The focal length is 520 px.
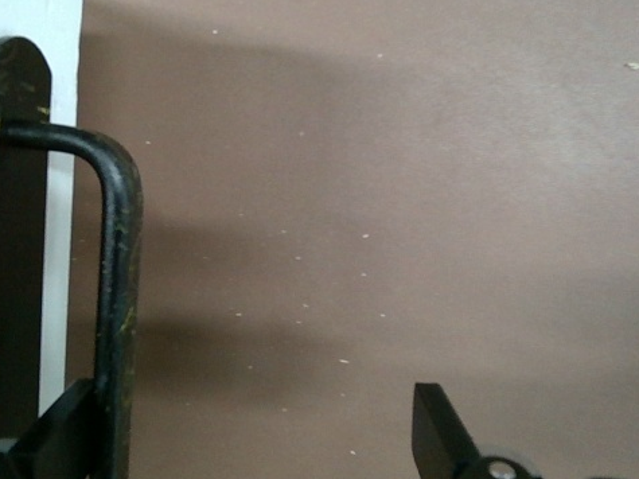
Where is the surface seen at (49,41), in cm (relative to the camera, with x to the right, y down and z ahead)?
(-8.3, -6.1, 15.3)

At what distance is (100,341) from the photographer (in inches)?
5.13

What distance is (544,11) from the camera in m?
0.269

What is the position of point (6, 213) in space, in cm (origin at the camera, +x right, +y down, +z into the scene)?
(-8.4, -0.7, 13.5)

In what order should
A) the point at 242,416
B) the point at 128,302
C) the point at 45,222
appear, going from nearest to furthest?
the point at 128,302 < the point at 45,222 < the point at 242,416

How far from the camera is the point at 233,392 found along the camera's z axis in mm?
295

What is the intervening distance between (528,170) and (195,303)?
19.3cm

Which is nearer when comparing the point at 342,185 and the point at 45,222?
the point at 45,222

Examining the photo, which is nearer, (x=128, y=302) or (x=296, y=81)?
(x=128, y=302)

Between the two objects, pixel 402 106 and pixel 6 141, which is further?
pixel 402 106

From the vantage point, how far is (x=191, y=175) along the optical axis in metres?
0.280

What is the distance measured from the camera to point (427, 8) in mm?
269

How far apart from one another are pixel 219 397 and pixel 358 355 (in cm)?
8.2

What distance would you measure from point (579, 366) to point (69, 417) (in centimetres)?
26.2

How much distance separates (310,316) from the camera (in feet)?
0.950

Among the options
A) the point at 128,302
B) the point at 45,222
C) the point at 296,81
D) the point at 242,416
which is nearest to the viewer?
the point at 128,302

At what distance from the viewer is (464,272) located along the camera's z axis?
0.938ft

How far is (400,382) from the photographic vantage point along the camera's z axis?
0.963 ft

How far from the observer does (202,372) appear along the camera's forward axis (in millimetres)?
294

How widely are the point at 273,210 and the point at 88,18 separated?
0.145 m

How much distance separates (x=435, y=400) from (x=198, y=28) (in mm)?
223

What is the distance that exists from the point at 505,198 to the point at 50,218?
22.1 cm

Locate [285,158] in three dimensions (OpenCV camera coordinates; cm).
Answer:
(-1.8, -4.4, 27.9)
